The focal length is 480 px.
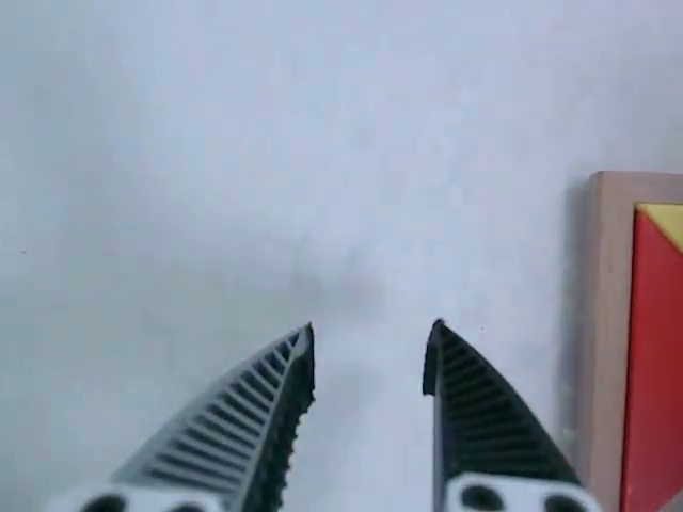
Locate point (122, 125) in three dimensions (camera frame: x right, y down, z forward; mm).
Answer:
(-66, -40, 156)

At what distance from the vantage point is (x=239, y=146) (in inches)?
6.04

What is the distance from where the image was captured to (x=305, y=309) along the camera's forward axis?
15.3 cm

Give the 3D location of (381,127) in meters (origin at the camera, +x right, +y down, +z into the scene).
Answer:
(0.016, -0.038, 0.151)

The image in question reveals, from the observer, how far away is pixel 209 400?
0.318 ft

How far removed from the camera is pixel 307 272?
153 mm

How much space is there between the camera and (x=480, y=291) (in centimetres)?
15.0

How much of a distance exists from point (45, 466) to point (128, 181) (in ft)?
0.318

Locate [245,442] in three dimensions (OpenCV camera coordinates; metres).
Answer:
(-0.016, 0.036, 0.090)

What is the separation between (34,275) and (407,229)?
12.1 centimetres

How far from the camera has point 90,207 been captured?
6.18 inches

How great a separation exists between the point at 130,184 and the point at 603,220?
0.471ft

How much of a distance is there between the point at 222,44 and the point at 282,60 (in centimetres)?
2.0

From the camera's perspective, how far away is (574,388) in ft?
0.481

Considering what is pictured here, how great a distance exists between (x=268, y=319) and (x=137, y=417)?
5.3 centimetres

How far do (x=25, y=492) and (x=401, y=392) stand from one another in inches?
5.05

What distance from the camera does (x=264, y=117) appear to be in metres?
0.153

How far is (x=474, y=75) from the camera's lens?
0.489 ft
